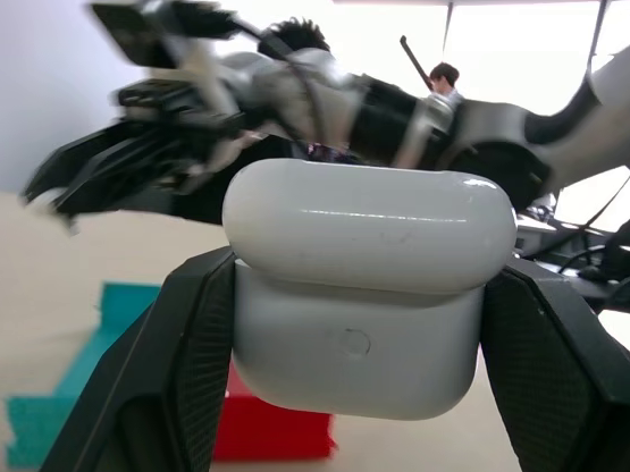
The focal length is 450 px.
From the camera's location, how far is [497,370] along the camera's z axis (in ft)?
0.276

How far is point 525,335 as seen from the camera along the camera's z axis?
74 mm

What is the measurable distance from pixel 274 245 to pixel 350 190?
0.054ft

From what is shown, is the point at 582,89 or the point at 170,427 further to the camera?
the point at 582,89

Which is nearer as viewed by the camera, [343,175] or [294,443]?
[343,175]

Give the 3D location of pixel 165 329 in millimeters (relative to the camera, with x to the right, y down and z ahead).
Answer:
(-22, 14, 67)

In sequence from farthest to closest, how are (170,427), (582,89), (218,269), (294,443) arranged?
(582,89)
(294,443)
(218,269)
(170,427)

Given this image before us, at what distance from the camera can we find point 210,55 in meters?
0.281

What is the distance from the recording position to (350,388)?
87mm

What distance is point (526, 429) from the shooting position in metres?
0.072

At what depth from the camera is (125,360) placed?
64 millimetres

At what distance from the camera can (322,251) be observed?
0.250ft

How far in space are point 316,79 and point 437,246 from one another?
0.287 metres

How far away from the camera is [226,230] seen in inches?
3.22

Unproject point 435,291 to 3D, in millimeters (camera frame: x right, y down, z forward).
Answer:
(21, 10, 78)

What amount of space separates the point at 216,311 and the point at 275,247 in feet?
0.051

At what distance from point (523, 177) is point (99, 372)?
1.095 ft

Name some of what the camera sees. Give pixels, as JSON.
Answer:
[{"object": "person", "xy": [448, 75]}]
